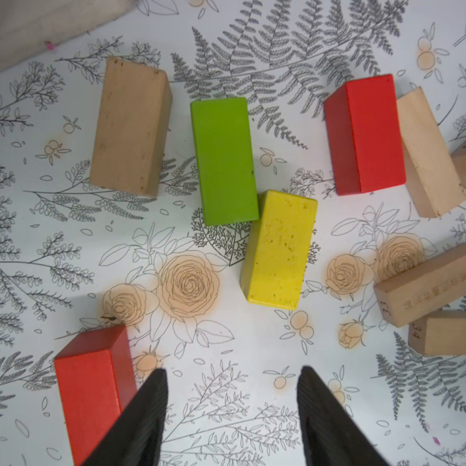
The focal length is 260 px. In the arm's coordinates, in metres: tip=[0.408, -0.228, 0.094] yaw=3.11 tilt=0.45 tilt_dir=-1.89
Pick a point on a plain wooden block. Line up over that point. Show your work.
Plain wooden block: at (456, 272)
Going straight down, the gripper lands at: (212, 308)
Gap right in the image ~ 0.159 m
Gap up in the image ~ 0.022 m
Image right, in the arm's axes = (cos(yaw), sin(yaw)) = (cos(3.11), sin(3.11)) = (-1.000, 0.032)
Image up, in the arm's axes = (-sin(yaw), cos(yaw)) = (-0.032, -1.000)
Move = gap right * image right + gap up * image up = 0.159 * (-1.000, 0.032) + 0.022 * (-0.032, -1.000) = (-0.160, -0.017) m
Target = tip + move = (0.408, -0.228) + (-0.160, -0.017) = (0.248, -0.245) m
Distance to move = sqrt((-0.160)**2 + (-0.017)**2) = 0.161 m
Lined up to begin with (within 0.02 m)? 0.161 >= 0.02, so no
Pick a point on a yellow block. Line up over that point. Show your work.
Yellow block: at (272, 272)
Going straight down, the gripper lands at: (212, 308)
Gap right in the image ~ 0.031 m
Gap up in the image ~ 0.027 m
Image right, in the arm's axes = (cos(yaw), sin(yaw)) = (cos(3.11), sin(3.11)) = (-1.000, 0.032)
Image up, in the arm's axes = (-sin(yaw), cos(yaw)) = (-0.032, -1.000)
Move = gap right * image right + gap up * image up = 0.031 * (-1.000, 0.032) + 0.027 * (-0.032, -1.000) = (-0.032, -0.026) m
Target = tip + move = (0.408, -0.228) + (-0.032, -0.026) = (0.376, -0.254) m
Distance to move = sqrt((-0.032)**2 + (-0.026)**2) = 0.041 m
Lined up to begin with (within 0.02 m)? 0.041 >= 0.02, so no
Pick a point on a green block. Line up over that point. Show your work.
Green block: at (218, 117)
Going straight down, the gripper lands at: (212, 308)
Gap right in the image ~ 0.001 m
Gap up in the image ~ 0.104 m
Image right, in the arm's axes = (cos(yaw), sin(yaw)) = (cos(3.11), sin(3.11)) = (-1.000, 0.032)
Image up, in the arm's axes = (-sin(yaw), cos(yaw)) = (-0.032, -1.000)
Move = gap right * image right + gap up * image up = 0.001 * (-1.000, 0.032) + 0.104 * (-0.032, -1.000) = (-0.004, -0.104) m
Target = tip + move = (0.408, -0.228) + (-0.004, -0.104) = (0.404, -0.332) m
Distance to move = sqrt((-0.004)**2 + (-0.104)**2) = 0.104 m
Lined up to begin with (within 0.02 m)? 0.104 >= 0.02, so no
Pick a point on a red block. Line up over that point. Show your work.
Red block: at (366, 146)
Going straight down, the gripper lands at: (212, 308)
Gap right in the image ~ 0.084 m
Gap up in the image ~ 0.093 m
Image right, in the arm's axes = (cos(yaw), sin(yaw)) = (cos(3.11), sin(3.11)) = (-1.000, 0.032)
Image up, in the arm's axes = (-sin(yaw), cos(yaw)) = (-0.032, -1.000)
Move = gap right * image right + gap up * image up = 0.084 * (-1.000, 0.032) + 0.093 * (-0.032, -1.000) = (-0.087, -0.090) m
Target = tip + move = (0.408, -0.228) + (-0.087, -0.090) = (0.321, -0.318) m
Distance to move = sqrt((-0.087)**2 + (-0.090)**2) = 0.125 m
Lined up to begin with (within 0.02 m)? 0.125 >= 0.02, so no
